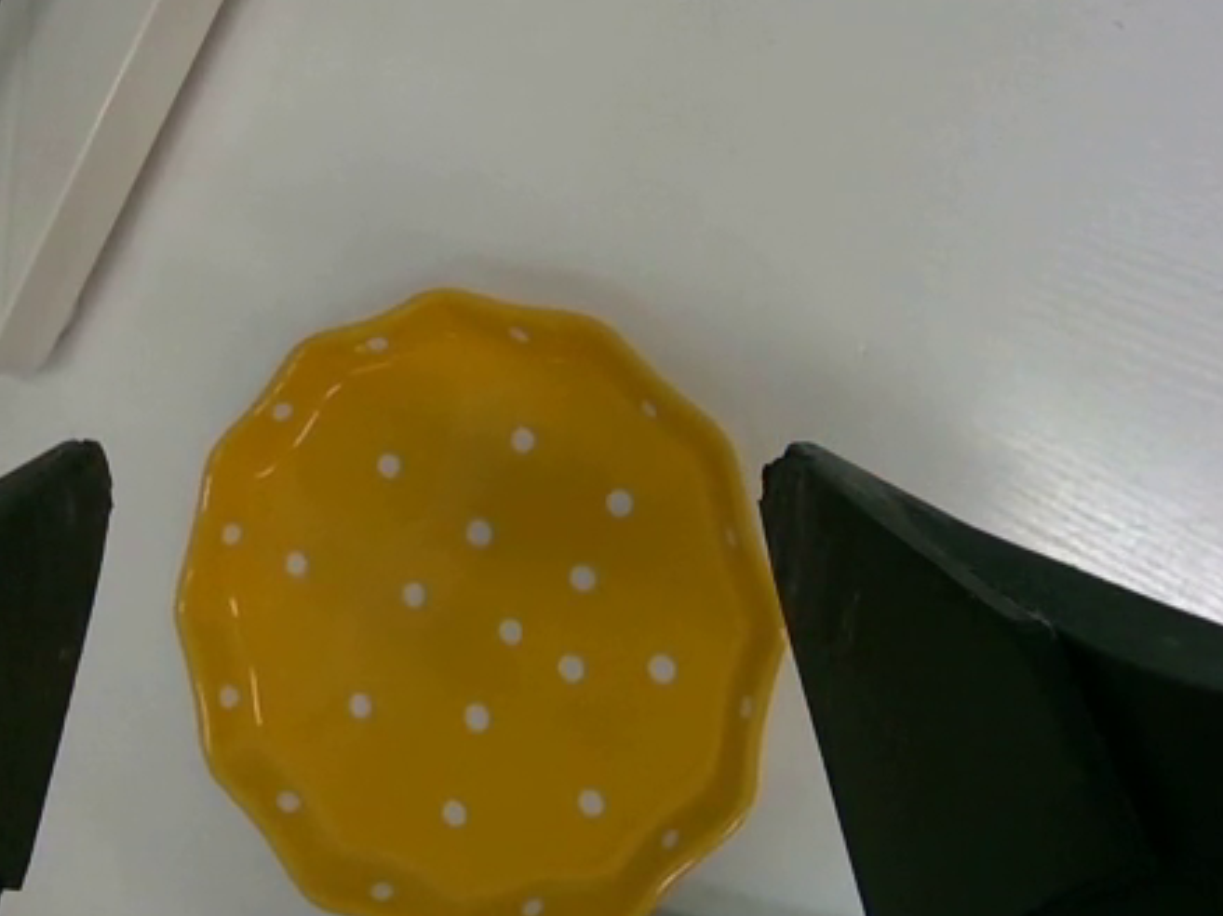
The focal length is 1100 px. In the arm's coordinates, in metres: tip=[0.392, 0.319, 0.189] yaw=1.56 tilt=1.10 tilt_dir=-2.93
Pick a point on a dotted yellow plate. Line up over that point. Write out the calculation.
Dotted yellow plate: pixel (478, 615)
Going straight down, the gripper lands at: (693, 495)
Offset right in the image ≈ -0.068 m
Offset up in the image ≈ -0.036 m
Image right, in the arm's axes = (cos(yaw), sin(yaw)) = (cos(1.56), sin(1.56)) = (0.011, 1.000)
Image up, in the arm's axes = (-sin(yaw), cos(yaw)) = (-1.000, 0.011)
Move = offset right × image right + offset up × image up = -0.068 × (0.011, 1.000) + (-0.036) × (-1.000, 0.011) = (0.035, -0.068) m
Target = tip + move = (0.392, 0.319) + (0.035, -0.068) = (0.427, 0.251) m
Distance to move = √(0.035² + (-0.068)²) = 0.076 m
Lined up before moving (within 0.02 m)? 0.076 ≥ 0.02, so no
